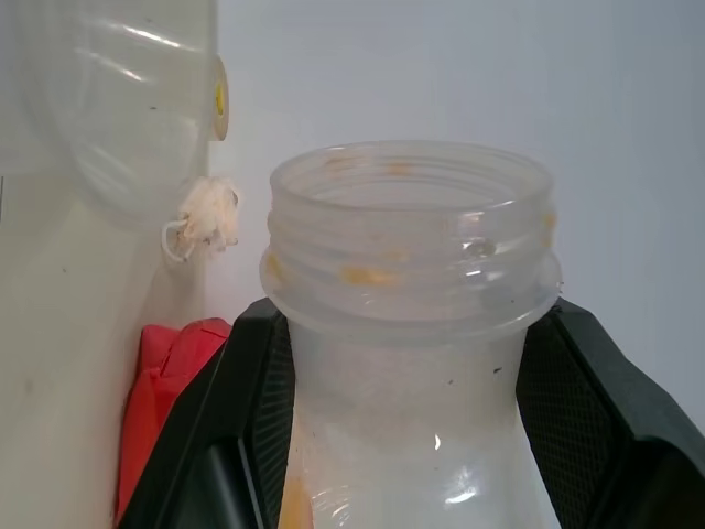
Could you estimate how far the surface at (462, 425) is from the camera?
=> 3.3 inches.
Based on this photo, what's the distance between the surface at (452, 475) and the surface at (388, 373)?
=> 1.3 inches.
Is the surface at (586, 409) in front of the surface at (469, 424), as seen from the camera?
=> Yes.
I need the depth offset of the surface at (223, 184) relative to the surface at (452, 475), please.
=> 17.3 inches.
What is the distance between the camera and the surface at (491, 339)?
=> 2.9 inches.
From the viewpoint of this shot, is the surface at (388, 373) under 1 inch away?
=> No.
